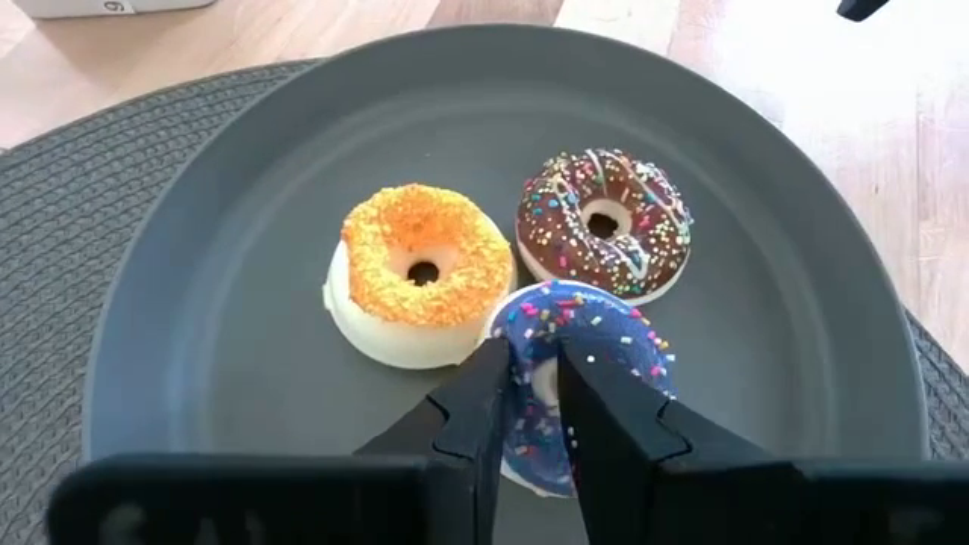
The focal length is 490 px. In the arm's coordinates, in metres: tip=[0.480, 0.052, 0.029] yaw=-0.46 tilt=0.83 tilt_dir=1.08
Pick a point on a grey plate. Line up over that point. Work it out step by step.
Grey plate: at (212, 317)
Going straight down, the gripper lands at: (534, 363)
Error right in the image: about -0.085 m
Error up in the image: about 0.019 m
Image right, in the arm's axes = (cos(yaw), sin(yaw)) = (cos(-0.46), sin(-0.46)) = (0.896, -0.444)
Image up, in the arm's axes = (-sin(yaw), cos(yaw)) = (0.444, 0.896)
Move = error right * image right + error up * image up = -0.085 * (0.896, -0.444) + 0.019 * (0.444, 0.896) = (-0.068, 0.055) m
New position = tip + move = (0.480, 0.052) + (-0.068, 0.055) = (0.412, 0.107) m
Distance to move = sqrt((-0.068)^2 + 0.055^2) = 0.087 m
Lined up before the move (within 0.02 m)? 0.087 >= 0.02, so no
